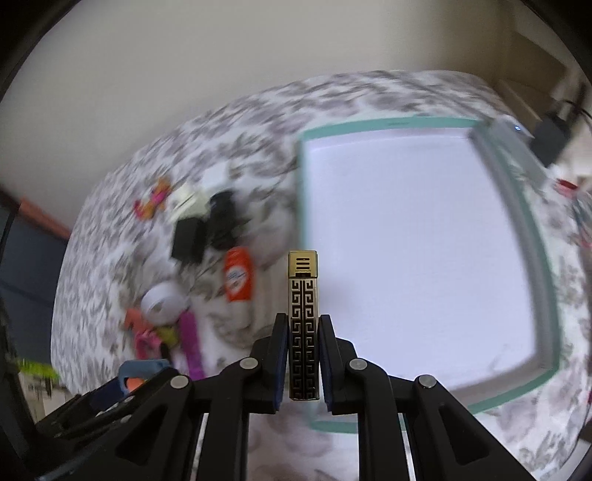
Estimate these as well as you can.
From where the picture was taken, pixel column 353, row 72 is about 0.313 m away.
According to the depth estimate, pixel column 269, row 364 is 0.077 m from the camera.
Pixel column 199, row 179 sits 0.307 m from the camera.
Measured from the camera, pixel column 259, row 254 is 0.229 m away.
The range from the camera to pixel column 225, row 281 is 0.208 m.
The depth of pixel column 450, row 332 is 0.150 m.
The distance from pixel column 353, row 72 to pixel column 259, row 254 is 0.388 m.
